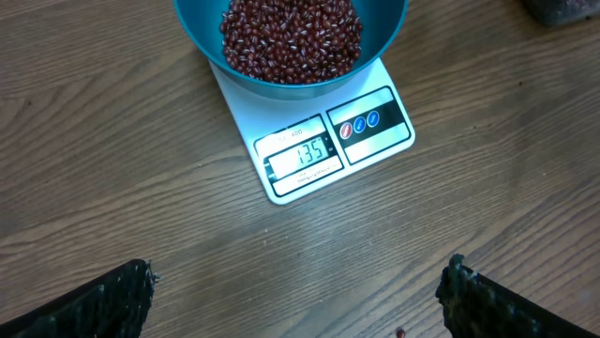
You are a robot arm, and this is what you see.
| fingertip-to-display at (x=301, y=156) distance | 189 millimetres |
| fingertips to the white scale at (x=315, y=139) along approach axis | 194 millimetres |
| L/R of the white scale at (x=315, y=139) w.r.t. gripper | right |
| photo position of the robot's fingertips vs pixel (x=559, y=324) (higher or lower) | higher |
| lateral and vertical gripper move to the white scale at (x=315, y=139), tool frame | right 13 millimetres / down 26 millimetres |
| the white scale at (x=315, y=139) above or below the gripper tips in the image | above |
